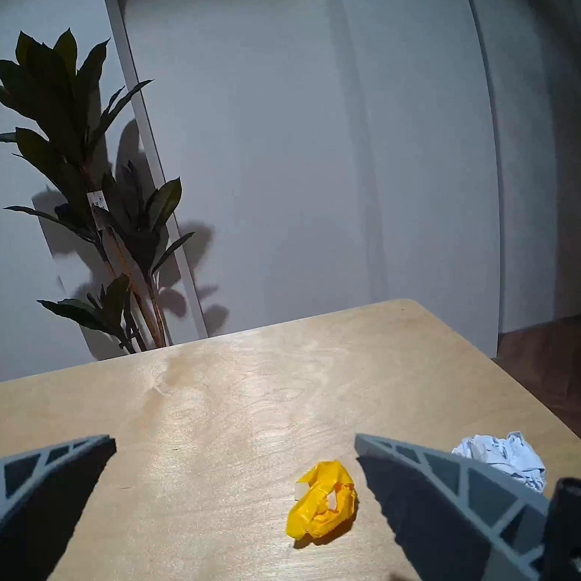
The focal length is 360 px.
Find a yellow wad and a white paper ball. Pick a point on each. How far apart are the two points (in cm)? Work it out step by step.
Yellow wad: at (322, 501), depth ≈ 19.0 cm
White paper ball: at (504, 456), depth ≈ 18.6 cm
Offset across the image ≈ 10.7 cm
Depth offset = 19.0 − 18.6 = 0.4 cm
Distance = √(offset across the image² + depth offset²) = √(10.7² + 0.4²) = 10.7 cm
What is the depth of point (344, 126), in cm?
136.1
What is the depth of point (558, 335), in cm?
150.9
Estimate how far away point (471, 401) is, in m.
0.259
